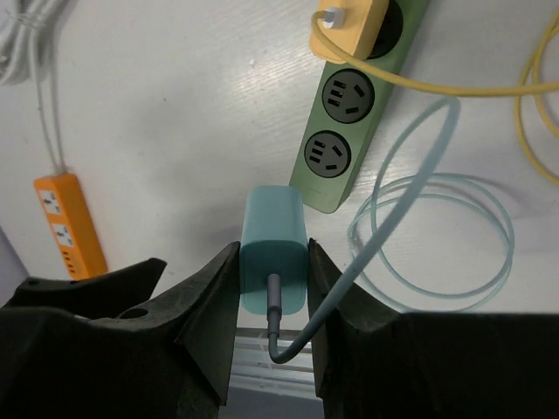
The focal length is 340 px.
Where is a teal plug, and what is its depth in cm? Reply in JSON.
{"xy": [274, 248], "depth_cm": 12.6}
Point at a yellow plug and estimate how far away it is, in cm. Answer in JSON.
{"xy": [355, 34], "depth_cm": 17.8}
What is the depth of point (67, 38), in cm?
36.6
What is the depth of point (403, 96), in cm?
24.7
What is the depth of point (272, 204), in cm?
14.3
